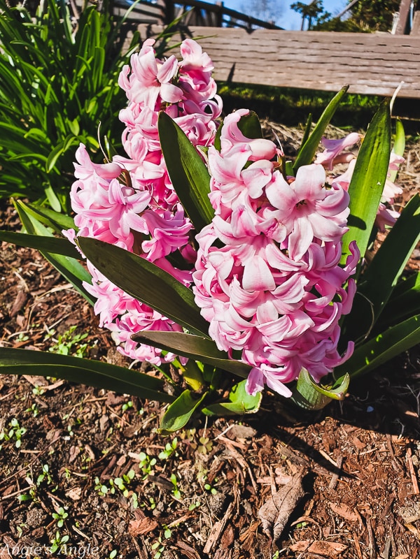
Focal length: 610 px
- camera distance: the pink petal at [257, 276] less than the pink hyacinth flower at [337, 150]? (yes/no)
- yes
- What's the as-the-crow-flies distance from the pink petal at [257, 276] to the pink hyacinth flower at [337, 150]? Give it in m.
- 0.113 m
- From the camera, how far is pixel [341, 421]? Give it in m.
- 0.413 m
